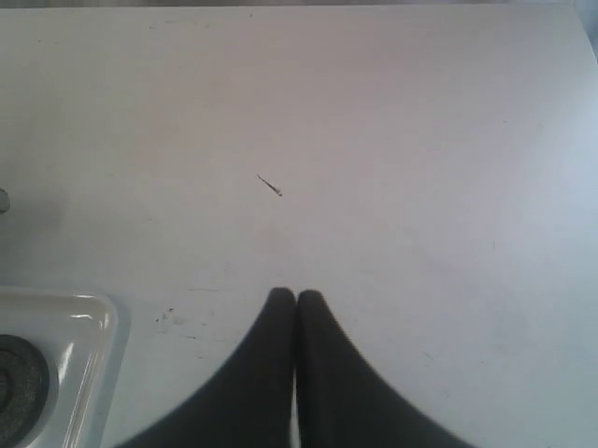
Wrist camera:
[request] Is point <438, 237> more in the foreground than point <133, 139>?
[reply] Yep
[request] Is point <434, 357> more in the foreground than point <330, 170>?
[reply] Yep
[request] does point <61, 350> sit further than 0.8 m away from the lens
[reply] Nope
